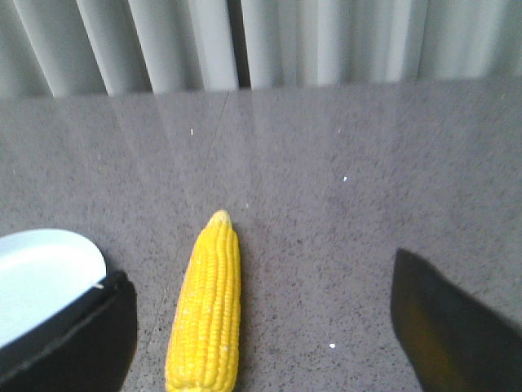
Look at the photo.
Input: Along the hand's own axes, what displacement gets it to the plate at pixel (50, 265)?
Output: 0.214 m to the left, 0.146 m down and 0.253 m forward
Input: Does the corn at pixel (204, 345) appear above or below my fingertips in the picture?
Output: below
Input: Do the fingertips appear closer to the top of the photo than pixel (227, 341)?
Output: yes
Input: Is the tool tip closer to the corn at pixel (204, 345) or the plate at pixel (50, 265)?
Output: the corn
